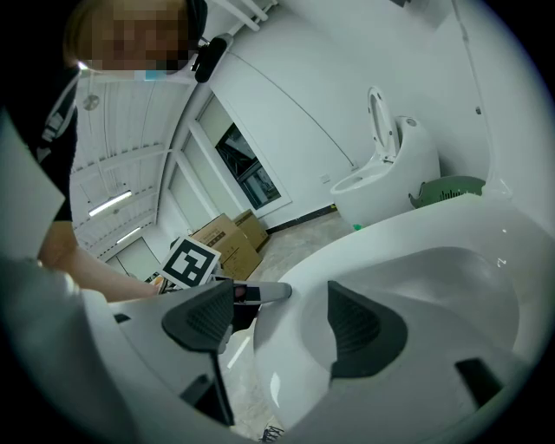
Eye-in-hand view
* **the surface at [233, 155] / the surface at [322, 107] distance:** 158 cm
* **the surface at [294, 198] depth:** 170 cm
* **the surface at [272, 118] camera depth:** 132 cm
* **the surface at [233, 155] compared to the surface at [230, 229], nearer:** the surface at [230, 229]
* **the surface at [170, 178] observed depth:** 309 cm
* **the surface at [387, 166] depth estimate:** 63 cm
